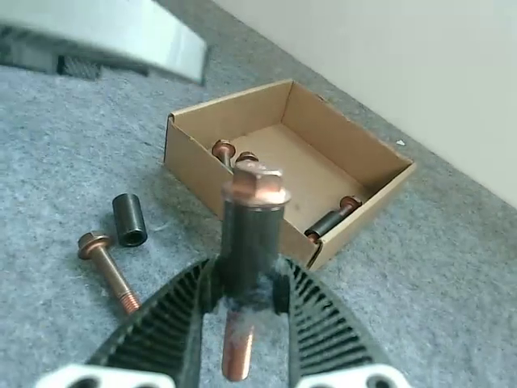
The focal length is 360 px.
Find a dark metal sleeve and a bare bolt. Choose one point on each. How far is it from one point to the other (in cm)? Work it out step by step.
Dark metal sleeve: pixel (130, 224), depth: about 23.3 cm
Bare bolt: pixel (94, 242), depth: about 21.8 cm
Gap across the image: about 1.9 cm
Depth gap = 23.3 - 21.8 = 1.5 cm
Total distance = sqrt(gap across the image^2 + depth gap^2) = sqrt(1.9^2 + 1.5^2) = 2.4 cm
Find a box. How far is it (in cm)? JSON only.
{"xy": [331, 159], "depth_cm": 36.6}
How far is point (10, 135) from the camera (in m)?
0.276
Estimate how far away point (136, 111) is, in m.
0.341
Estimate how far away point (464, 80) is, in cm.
40.5
